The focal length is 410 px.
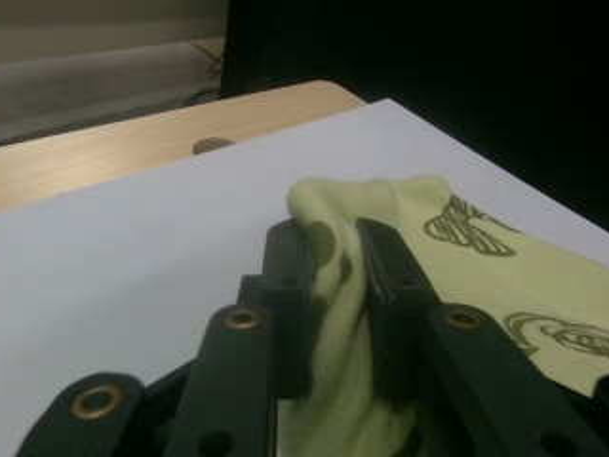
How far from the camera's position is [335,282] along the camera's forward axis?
0.310 ft

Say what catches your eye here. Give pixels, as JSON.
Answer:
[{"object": "garment", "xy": [474, 258]}]

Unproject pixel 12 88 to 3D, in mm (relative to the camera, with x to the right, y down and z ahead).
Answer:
(-1059, -506, 1445)

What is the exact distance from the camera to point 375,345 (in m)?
0.085

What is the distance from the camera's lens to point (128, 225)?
0.277m

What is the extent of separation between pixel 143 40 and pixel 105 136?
122.0 cm

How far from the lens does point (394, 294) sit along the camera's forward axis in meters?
0.079

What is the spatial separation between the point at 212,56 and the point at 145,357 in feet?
6.659

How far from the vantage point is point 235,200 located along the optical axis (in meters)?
0.321

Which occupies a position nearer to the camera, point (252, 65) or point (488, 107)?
point (488, 107)

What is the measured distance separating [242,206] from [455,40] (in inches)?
33.73

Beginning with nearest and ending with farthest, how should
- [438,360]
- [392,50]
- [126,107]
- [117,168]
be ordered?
[438,360] → [117,168] → [392,50] → [126,107]

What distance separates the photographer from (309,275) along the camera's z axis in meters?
0.089

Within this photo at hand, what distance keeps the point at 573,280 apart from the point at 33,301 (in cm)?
30.4

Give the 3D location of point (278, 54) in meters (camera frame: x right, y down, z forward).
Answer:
(-0.083, -0.552, 1.304)

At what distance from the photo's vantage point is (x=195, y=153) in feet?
1.269

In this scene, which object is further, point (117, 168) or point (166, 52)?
point (166, 52)

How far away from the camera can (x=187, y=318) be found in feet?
0.778
